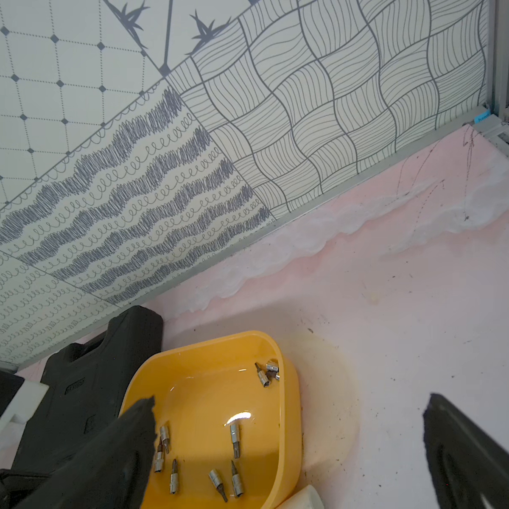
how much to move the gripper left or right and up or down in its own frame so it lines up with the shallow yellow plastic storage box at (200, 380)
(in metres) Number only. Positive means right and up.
[-0.125, -0.254]
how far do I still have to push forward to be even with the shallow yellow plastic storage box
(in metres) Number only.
0.225
